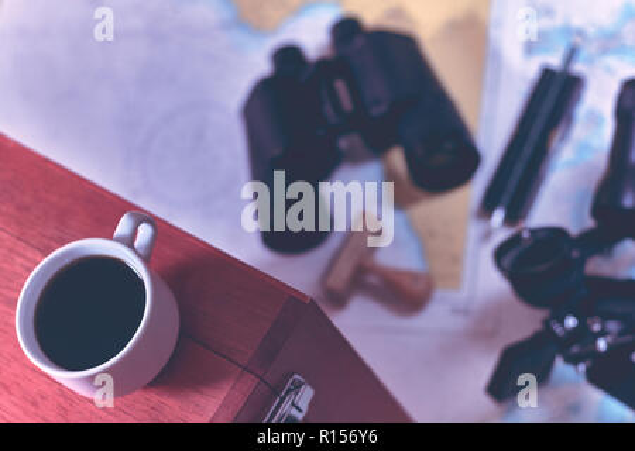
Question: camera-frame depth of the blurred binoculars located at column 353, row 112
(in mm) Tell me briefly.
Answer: Approximately 788 millimeters.

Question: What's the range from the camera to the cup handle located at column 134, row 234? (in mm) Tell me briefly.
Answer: It's roughly 488 millimeters from the lens.

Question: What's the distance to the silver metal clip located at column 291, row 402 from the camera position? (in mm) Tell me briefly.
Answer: Around 496 millimeters.

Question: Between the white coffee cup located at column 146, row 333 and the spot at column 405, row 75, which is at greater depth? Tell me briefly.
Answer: The spot at column 405, row 75 is further.

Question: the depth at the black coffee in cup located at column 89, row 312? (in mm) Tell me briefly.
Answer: That's 483 millimeters.

